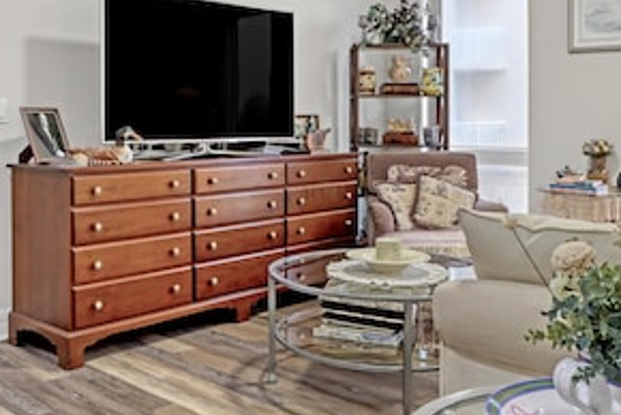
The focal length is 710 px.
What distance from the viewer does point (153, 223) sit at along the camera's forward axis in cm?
335

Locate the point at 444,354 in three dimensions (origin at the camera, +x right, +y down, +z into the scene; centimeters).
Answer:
(38, 42, 226)

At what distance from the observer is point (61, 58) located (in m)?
3.49

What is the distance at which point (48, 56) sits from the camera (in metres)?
3.43

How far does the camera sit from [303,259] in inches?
131

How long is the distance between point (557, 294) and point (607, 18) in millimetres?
3882

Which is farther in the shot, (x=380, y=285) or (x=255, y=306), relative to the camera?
(x=255, y=306)

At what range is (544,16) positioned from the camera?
16.0 ft

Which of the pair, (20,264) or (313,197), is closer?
(20,264)

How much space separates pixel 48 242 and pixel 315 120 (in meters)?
2.24

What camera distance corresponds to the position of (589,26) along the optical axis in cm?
469

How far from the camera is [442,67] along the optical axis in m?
5.12

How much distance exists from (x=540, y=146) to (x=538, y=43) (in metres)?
0.69

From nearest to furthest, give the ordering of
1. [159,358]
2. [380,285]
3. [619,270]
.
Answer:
[619,270] → [380,285] → [159,358]

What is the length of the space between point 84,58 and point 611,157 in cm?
327

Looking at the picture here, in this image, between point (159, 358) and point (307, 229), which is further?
point (307, 229)

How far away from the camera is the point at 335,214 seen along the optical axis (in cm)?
441

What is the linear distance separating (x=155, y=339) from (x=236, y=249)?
63cm

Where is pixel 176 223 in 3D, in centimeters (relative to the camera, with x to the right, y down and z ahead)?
(-66, 7, 346)

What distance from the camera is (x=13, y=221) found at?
11.0ft

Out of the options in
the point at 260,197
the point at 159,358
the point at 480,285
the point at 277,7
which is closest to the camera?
the point at 480,285

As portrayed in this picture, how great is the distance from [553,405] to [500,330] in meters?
0.59

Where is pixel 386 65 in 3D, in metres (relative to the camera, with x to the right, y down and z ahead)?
(0.56, -1.09, 5.40)
